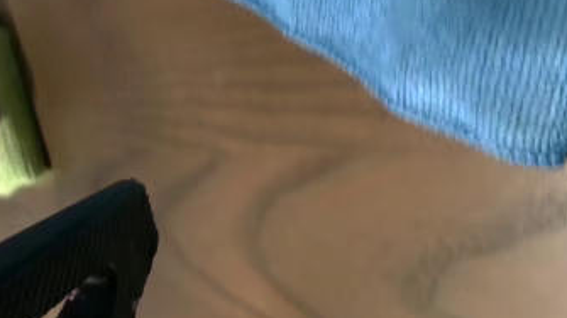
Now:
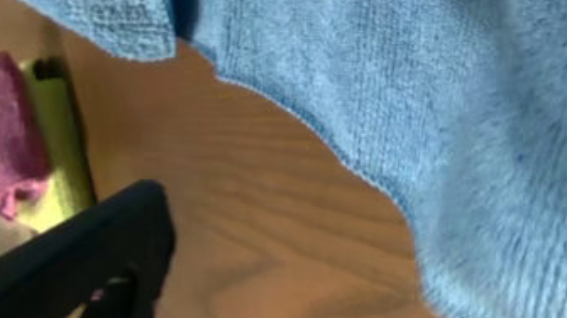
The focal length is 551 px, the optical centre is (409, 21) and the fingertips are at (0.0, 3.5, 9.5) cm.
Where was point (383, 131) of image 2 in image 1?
out of view
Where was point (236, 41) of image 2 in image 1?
out of view
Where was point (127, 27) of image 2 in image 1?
out of view
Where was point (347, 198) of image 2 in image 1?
[290, 74]
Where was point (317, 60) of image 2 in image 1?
out of view
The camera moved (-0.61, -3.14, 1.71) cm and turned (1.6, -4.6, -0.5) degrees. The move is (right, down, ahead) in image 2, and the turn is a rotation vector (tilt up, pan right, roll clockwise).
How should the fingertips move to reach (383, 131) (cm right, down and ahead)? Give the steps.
In image 1: out of view, so can't triangulate
Depth by eye: about 14.3 cm
Right of the camera = (x - centre x) * depth / focal length = (383 - 409) * 14.3 / 551 = -0.7 cm
Down from the camera = (y - centre y) * depth / focal length = (131 - 21) * 14.3 / 551 = 2.9 cm
From the fingertips = (right, down, depth) - fingertips = (-0.7, 2.9, 14.3) - (0.0, 3.5, 9.5) = (-0.7, -0.6, 4.8) cm
Between the fingers? no
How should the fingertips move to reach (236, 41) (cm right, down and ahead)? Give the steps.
In image 1: out of view, so can't triangulate
Depth by eye: about 19.3 cm
Right of the camera = (x - centre x) * depth / focal length = (236 - 409) * 19.3 / 551 = -6.1 cm
Down from the camera = (y - centre y) * depth / focal length = (41 - 21) * 19.3 / 551 = 0.7 cm
From the fingertips = (right, down, depth) - fingertips = (-6.1, 0.7, 19.3) - (0.0, 3.5, 9.5) = (-6.1, -2.8, 9.8) cm
Between the fingers? no
